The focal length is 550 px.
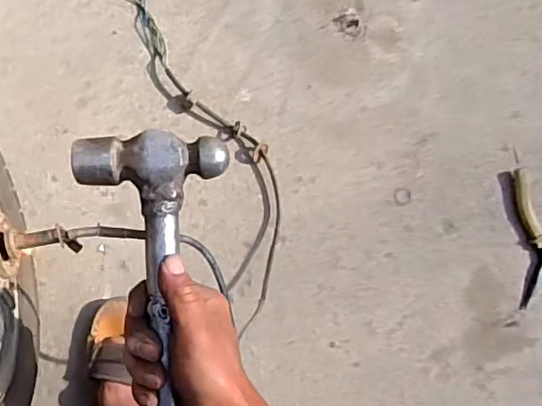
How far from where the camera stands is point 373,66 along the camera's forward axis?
70.8 centimetres

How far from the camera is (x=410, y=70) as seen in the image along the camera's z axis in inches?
27.92

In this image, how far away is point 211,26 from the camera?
67.0 cm

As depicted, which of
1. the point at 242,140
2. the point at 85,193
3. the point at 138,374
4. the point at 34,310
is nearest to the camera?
the point at 138,374

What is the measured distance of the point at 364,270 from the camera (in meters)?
0.685

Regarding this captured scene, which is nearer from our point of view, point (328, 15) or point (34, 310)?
point (34, 310)

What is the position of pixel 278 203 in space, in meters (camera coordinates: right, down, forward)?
(0.005, 0.003, 0.656)

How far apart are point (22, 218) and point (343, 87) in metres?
0.399

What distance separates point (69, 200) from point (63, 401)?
0.222 meters

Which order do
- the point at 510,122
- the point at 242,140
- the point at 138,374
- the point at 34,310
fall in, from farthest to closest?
1. the point at 510,122
2. the point at 242,140
3. the point at 34,310
4. the point at 138,374

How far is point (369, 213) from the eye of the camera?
2.306 ft

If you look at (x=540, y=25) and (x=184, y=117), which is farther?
(x=540, y=25)

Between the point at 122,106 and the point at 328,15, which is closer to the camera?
the point at 122,106

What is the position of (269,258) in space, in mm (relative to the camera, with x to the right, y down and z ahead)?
(-3, 65, 638)

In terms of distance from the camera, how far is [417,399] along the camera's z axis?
0.657 m

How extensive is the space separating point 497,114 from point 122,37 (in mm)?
442

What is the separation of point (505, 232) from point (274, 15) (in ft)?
1.203

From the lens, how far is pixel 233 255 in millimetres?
637

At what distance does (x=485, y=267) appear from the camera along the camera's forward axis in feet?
2.260

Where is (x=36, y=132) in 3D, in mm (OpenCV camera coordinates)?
(-258, -78, 593)

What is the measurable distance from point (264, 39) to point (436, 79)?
211mm

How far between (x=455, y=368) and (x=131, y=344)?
1.466ft

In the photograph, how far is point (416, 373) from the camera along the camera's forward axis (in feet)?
2.194
